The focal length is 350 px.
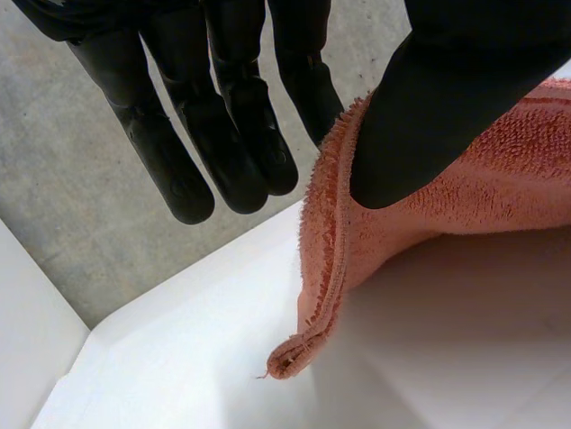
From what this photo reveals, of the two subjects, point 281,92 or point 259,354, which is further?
point 281,92

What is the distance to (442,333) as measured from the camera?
219 mm

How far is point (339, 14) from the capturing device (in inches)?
25.82

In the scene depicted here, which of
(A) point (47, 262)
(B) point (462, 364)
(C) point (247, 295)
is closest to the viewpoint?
(B) point (462, 364)

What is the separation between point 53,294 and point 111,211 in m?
0.158

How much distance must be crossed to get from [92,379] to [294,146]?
482 mm

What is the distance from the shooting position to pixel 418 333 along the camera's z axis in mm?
229

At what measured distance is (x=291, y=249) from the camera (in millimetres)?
491

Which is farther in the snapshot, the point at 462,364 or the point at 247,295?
the point at 247,295

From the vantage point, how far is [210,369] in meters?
0.323

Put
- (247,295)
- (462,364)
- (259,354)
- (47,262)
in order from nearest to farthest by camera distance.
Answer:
(462,364)
(259,354)
(247,295)
(47,262)

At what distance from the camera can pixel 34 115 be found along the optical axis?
0.550 m

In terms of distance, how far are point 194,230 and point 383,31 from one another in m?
0.525

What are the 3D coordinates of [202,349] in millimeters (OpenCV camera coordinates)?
(-86, 139, 363)

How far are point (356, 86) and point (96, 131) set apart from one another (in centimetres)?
47.3

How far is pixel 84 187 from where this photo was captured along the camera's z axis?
1.914 ft

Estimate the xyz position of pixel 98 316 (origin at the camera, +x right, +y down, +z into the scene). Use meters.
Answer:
(-0.329, 0.180, 0.617)

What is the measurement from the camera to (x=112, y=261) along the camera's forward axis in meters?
0.612

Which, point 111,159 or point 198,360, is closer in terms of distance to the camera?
point 198,360

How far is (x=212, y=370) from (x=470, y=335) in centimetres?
21.9

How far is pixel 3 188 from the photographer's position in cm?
55.2

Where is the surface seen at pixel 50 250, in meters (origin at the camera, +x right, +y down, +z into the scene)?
(-0.390, 0.059, 0.583)

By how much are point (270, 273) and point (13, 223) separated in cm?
43.5
